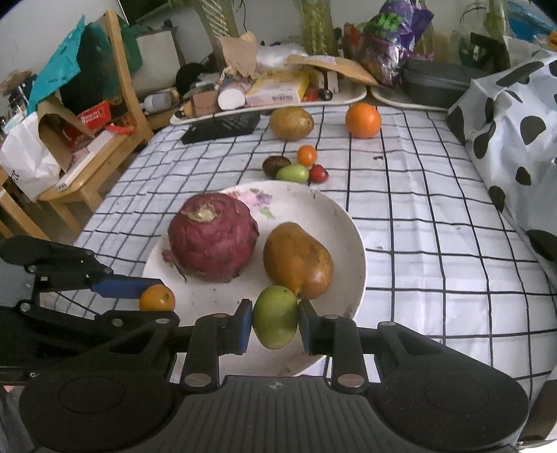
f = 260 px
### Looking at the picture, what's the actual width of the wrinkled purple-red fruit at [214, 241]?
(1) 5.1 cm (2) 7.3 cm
2

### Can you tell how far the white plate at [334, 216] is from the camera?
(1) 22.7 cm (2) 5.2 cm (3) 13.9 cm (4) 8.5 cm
1

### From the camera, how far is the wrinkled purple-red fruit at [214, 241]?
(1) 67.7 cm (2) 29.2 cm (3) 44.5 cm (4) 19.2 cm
4

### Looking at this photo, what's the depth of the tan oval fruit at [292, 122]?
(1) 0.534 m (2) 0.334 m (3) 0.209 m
2

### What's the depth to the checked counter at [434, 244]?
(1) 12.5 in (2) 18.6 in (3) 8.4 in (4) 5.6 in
3

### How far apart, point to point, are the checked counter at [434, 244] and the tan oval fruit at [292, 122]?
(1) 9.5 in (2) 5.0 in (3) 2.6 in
1

